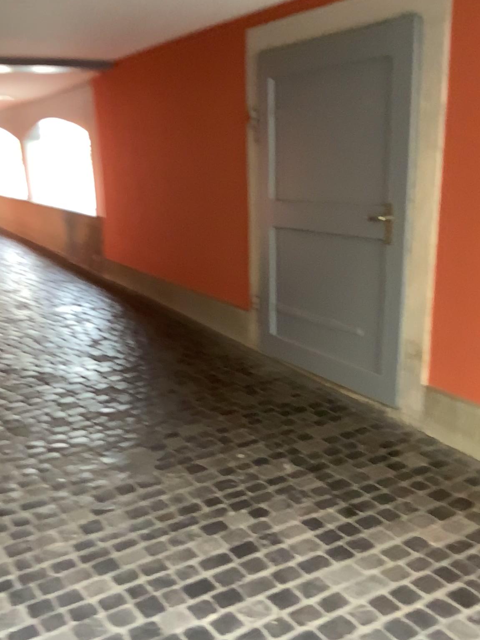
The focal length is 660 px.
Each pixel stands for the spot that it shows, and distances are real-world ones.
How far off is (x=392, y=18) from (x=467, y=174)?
2.72 ft

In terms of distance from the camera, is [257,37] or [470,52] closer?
[470,52]

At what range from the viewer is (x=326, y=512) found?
258 cm

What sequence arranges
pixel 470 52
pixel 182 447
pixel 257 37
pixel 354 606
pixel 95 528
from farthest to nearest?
pixel 257 37
pixel 182 447
pixel 470 52
pixel 95 528
pixel 354 606

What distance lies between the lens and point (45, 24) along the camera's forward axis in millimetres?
4056

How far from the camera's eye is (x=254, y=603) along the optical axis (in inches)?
81.4

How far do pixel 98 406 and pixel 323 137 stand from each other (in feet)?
6.24

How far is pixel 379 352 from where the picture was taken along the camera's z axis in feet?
11.4

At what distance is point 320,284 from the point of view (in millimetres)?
3810

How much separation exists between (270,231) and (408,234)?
1.18 metres

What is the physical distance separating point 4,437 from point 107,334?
1711 mm

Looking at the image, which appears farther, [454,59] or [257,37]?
[257,37]

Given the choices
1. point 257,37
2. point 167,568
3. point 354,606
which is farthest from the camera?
point 257,37

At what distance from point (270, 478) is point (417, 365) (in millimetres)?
956

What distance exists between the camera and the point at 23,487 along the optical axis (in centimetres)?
275

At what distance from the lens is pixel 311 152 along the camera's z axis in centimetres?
370

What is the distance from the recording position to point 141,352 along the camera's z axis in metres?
4.45

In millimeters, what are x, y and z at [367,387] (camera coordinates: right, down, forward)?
(689, 366, 3581)

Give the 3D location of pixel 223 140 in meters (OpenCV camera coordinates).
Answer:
(-0.11, -1.22, 4.52)

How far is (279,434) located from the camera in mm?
3271

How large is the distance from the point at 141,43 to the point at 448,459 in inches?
147

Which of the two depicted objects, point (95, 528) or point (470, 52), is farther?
point (470, 52)

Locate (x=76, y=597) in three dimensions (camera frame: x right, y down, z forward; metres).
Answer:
(-0.53, 0.89, 2.09)
